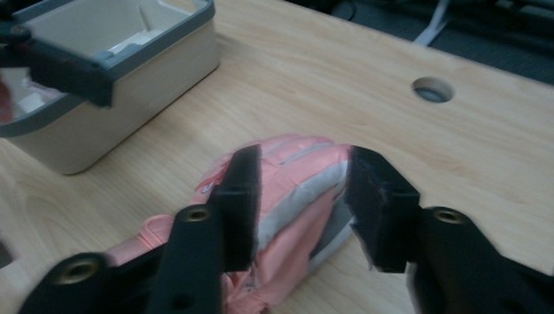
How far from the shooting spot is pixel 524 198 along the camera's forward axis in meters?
0.27

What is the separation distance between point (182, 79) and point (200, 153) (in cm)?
10.6

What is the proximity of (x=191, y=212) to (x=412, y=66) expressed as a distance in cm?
40.4

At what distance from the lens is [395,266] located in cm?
7.7

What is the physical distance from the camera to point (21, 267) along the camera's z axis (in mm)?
246

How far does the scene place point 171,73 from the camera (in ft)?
1.09

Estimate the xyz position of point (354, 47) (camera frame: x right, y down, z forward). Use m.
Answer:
(0.115, -0.161, 0.418)

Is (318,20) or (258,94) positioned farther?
(318,20)

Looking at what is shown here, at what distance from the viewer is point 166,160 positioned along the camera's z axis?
1.013ft

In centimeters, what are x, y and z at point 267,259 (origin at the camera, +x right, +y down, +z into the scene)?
(-0.6, 6.2, 17.0)

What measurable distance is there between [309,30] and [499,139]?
0.983 ft

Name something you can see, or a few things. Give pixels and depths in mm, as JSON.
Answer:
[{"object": "glove", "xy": [297, 196], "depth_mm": 177}]

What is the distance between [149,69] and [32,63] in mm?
164

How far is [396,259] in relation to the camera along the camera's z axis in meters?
0.08

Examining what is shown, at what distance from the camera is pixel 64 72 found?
0.484 ft

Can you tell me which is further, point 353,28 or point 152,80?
point 353,28

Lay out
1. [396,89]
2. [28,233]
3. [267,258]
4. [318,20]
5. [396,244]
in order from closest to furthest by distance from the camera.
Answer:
1. [396,244]
2. [267,258]
3. [28,233]
4. [396,89]
5. [318,20]

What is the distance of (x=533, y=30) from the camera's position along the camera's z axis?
1.43 metres
